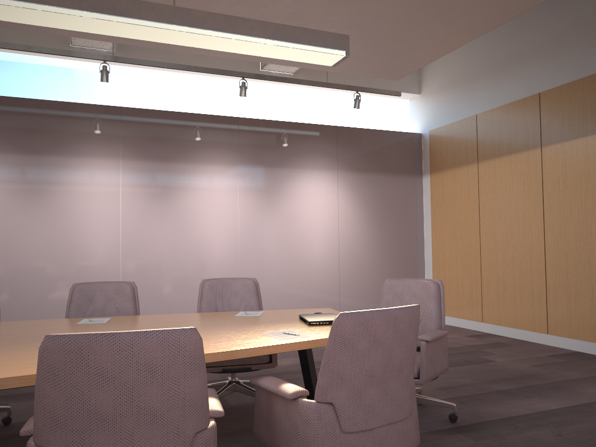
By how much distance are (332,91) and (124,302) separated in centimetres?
541

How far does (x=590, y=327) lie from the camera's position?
562 centimetres

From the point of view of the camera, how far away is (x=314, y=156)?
7.68 m

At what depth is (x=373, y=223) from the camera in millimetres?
8017

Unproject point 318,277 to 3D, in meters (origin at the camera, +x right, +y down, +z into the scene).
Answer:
(0.30, 0.79, 7.61)

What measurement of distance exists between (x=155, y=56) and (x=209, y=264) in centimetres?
287

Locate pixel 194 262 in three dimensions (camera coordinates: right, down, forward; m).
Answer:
(-1.38, 0.52, 6.92)

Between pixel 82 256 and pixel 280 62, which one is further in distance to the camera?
pixel 82 256

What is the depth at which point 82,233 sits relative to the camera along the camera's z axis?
252 inches

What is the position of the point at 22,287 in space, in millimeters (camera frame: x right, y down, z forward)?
(-3259, 762, 6117)

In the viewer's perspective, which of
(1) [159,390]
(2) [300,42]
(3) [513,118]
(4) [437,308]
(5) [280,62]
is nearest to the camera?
(1) [159,390]

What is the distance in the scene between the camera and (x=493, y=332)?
6947 mm

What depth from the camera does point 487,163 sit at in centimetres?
707

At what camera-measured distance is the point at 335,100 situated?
8.23 meters

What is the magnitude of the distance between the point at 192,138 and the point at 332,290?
117 inches

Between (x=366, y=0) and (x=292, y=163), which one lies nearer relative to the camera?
(x=366, y=0)

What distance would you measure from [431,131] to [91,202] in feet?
17.0

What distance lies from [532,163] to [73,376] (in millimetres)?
6117

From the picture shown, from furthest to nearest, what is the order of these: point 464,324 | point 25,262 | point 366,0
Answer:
point 464,324 → point 25,262 → point 366,0

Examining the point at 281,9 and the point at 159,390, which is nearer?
the point at 159,390

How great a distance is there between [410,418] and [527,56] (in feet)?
18.7

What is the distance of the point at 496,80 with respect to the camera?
6940mm

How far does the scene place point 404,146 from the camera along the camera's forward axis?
27.3 ft
